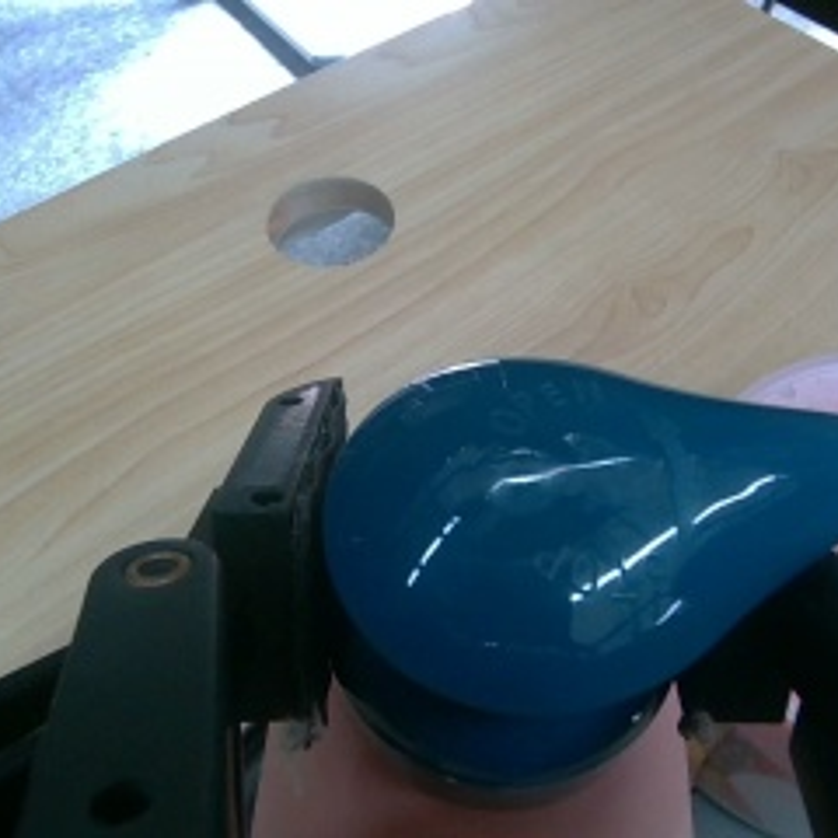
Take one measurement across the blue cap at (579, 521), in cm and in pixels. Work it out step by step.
Real size ≈ 3.8 cm
Endpoints: (451, 371), (696, 658)
Apparent size = √((696 - 451)² + (658 - 371)²) = 377 px
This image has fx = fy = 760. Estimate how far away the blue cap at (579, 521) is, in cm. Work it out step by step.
Depth = focal length × real size / apparent size = 760 × 3.8 / 377 = 7.7 cm
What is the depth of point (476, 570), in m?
0.072
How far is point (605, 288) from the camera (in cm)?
27.6
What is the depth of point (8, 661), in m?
0.208
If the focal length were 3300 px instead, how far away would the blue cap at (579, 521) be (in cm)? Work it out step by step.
Depth = focal length × real size / apparent size = 3300 × 3.8 / 377 = 33.3 cm
